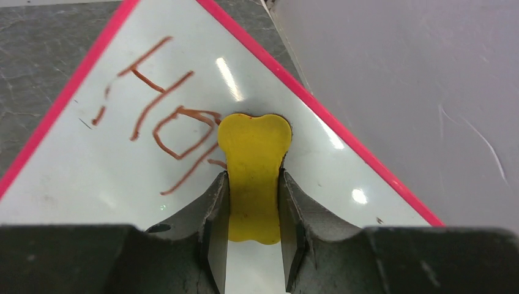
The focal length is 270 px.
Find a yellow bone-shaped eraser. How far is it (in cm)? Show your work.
Location: (254, 138)
Edges: (251, 239), (255, 117)
Apparent span = √((255 - 251)² + (239 - 117)²) = 122 px
True span ≈ 6.4 cm
Distance = focal length · true span / apparent span = 270 · 6.4 / 122 = 14.2 cm
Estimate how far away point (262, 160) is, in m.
0.14
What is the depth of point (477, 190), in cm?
29.5
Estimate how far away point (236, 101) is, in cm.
14.9
